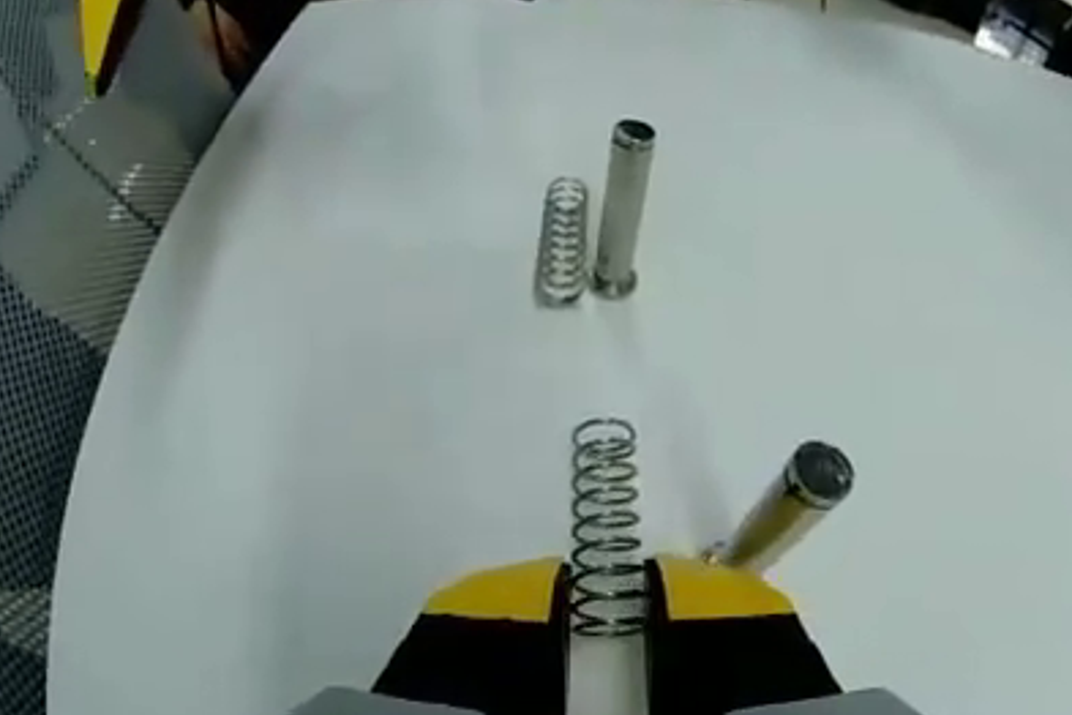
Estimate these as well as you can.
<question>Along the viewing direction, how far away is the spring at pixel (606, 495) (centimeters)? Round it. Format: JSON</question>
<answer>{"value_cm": 14}</answer>
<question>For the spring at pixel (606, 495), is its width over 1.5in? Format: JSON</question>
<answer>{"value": false}</answer>
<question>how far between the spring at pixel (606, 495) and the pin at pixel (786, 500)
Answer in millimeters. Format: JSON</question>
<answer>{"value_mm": 59}</answer>
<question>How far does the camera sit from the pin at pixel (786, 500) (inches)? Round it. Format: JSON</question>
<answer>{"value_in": 3}</answer>
